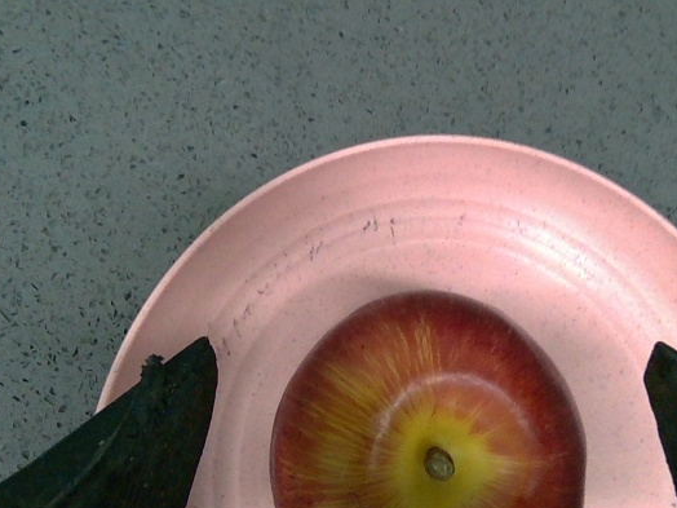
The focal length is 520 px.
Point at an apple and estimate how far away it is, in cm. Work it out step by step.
Pixel: (427, 438)
Edge pixels: (273, 429), (582, 429)
Apparent size = 582 - 273 = 309 px
Physical size ≈ 7.0 cm
Depth = focal length × physical size / apparent size = 520 × 7.0 / 309 = 11.8 cm
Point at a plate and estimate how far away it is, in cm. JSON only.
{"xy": [507, 225], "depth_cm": 19.8}
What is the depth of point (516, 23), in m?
0.246
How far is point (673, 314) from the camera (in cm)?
19.1
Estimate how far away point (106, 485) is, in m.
0.067
